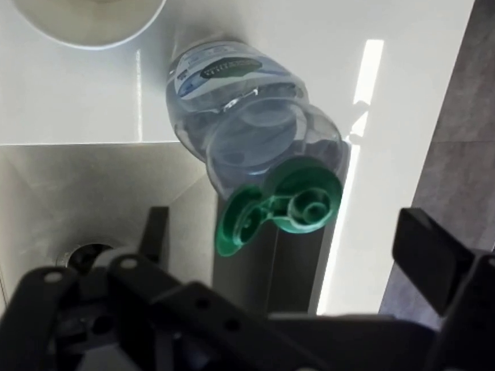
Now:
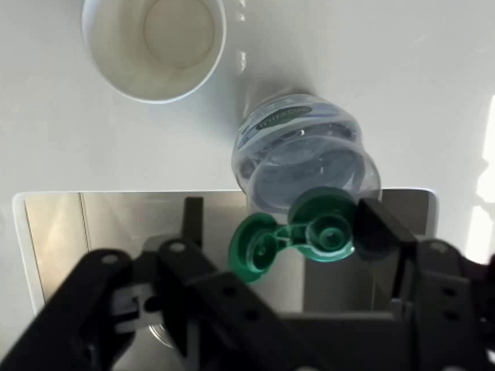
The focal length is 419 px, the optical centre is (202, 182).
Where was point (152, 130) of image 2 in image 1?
[67, 75]
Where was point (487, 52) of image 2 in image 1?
[405, 9]
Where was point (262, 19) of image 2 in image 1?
out of view
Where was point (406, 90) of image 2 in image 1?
[332, 42]
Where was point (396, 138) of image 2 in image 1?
[319, 91]
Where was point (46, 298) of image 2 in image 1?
out of view
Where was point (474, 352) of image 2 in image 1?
on the gripper
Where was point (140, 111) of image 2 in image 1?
[51, 51]
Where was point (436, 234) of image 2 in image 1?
[345, 181]
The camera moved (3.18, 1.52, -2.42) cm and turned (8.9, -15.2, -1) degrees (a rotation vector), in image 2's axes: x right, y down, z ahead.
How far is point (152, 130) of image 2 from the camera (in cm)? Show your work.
In image 1: (67, 75)
Lens distortion: small
Corrected for the turn = (67, 75) rotated by (-8.9, 15.2, 1) degrees = (186, 145)
Disparity in x = 186 - 152 = 34 px
Pixels from centre = 186 - 202 = -16 px
Depth = (focal length * move right - pixels from centre * move ahead) / disparity = (419 * 3.18 - (-16) * (-2.42)) / 34 = (1332.42 - 38.72) / 34 = 1293.7 / 34 = 38.1 cm
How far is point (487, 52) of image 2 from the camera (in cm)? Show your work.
In image 1: (405, 9)
Lens distortion: small
Corrected for the turn = (405, 9) rotated by (-8.9, 15.2, 1) degrees = (552, 62)
Disparity in x = 552 - 487 = 65 px
Pixels from centre = 552 - 202 = 350 px
Depth = (focal length * move right - pixels from centre * move ahead) / disparity = (419 * 3.18 - 350 * (-2.42)) / 65 = (1332.42 - (-847)) / 65 = 2179.42 / 65 = 33.5 cm
